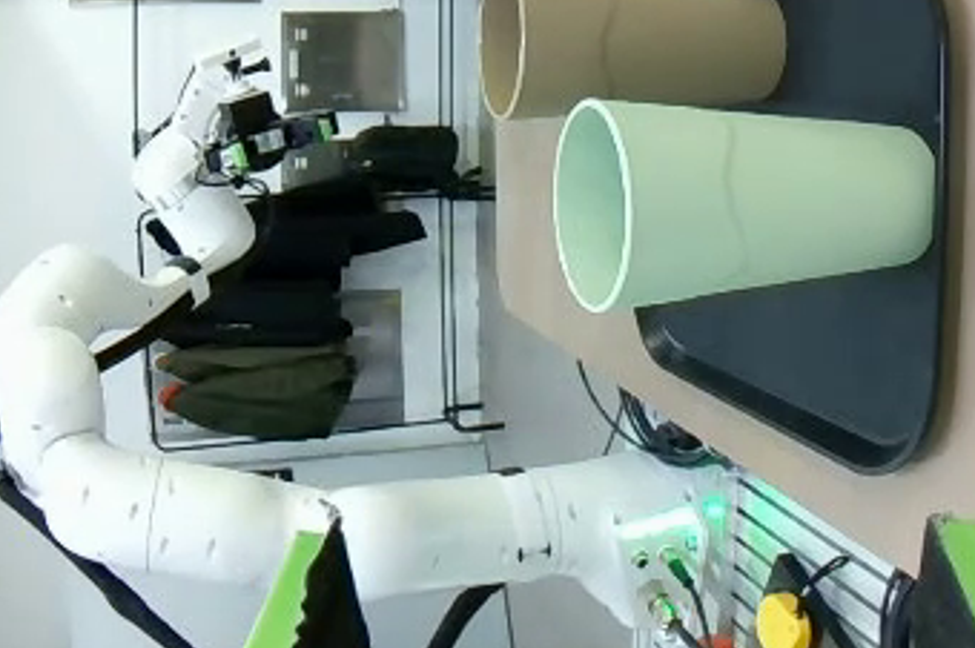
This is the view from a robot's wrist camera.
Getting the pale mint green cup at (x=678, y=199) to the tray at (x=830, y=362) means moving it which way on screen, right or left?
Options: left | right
right

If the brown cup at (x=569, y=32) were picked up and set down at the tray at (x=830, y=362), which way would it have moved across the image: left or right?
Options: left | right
right

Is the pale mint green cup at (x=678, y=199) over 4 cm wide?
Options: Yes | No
Yes

